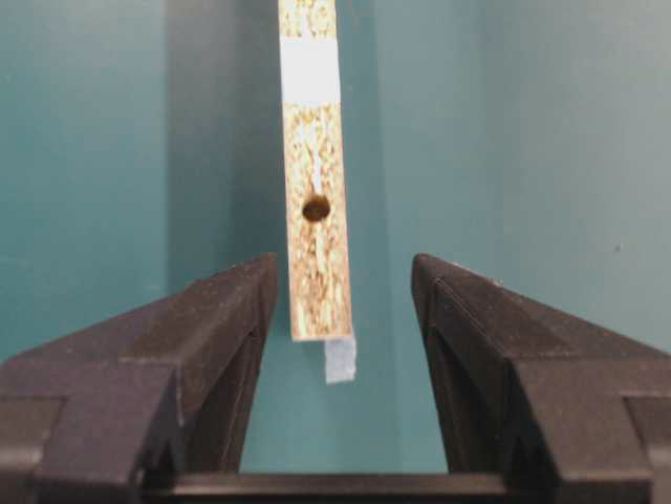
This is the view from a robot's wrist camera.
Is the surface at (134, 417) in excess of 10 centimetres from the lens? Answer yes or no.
No
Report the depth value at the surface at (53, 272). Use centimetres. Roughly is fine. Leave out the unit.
22
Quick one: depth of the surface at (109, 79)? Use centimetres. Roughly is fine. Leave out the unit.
22
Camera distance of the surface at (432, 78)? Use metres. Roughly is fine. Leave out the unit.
0.22
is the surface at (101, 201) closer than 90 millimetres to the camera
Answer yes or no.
No
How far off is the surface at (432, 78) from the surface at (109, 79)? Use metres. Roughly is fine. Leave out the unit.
0.11
